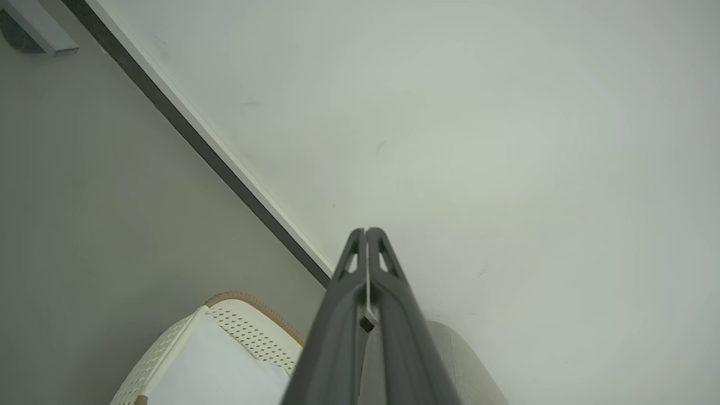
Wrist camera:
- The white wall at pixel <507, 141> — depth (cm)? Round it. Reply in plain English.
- Seen from the camera, the white wall at pixel <507, 141> lies at a depth of 53 centimeters.
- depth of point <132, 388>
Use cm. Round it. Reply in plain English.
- The camera sees point <132, 388> at a depth of 30 centimeters.
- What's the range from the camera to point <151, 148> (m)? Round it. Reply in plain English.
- The distance from the camera to point <151, 148> is 0.54 meters.
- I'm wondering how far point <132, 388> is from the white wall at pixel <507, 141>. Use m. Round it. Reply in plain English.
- The distance of the white wall at pixel <507, 141> from point <132, 388> is about 0.68 meters.
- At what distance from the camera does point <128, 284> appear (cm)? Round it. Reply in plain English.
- Along the camera's viewing axis, point <128, 284> is 43 centimeters out.
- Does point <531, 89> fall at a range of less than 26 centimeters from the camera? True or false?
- False.
